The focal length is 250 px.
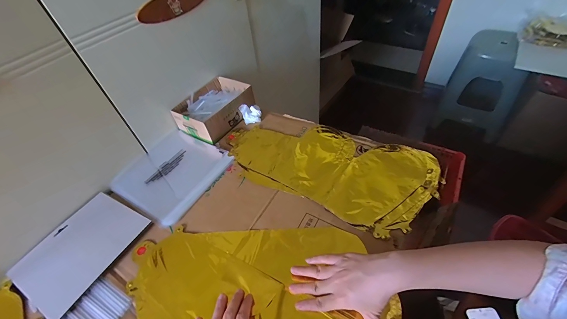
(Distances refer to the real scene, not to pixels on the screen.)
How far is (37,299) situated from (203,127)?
0.42m

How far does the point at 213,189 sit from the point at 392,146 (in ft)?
1.38

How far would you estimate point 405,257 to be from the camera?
0.35 metres

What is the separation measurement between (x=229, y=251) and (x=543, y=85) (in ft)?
6.74

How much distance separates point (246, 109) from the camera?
68.4 centimetres

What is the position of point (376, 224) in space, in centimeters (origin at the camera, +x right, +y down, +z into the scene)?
(16.9, 11.9, 46.4)

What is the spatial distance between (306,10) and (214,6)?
25.52 inches

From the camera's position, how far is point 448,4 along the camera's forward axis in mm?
1464

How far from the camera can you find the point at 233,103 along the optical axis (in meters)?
0.66

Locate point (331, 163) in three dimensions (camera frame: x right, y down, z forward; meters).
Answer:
(0.107, 0.008, 0.572)

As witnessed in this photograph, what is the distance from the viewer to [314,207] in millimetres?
493

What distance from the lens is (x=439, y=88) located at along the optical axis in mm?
2177

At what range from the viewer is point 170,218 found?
50.9cm

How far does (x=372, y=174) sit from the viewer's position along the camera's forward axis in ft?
1.75

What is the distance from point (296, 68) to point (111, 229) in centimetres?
123.3

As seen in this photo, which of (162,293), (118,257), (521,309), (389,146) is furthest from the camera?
(389,146)

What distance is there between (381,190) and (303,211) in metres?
0.16

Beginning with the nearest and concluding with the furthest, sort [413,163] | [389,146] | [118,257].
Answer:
[118,257]
[413,163]
[389,146]

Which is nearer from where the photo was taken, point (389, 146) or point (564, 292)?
point (564, 292)

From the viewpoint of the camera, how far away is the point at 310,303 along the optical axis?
0.38 meters

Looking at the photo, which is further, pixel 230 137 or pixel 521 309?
pixel 230 137

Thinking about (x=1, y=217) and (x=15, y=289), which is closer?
(x=15, y=289)

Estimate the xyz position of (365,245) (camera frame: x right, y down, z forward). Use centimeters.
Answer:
(14.1, 14.8, 44.1)
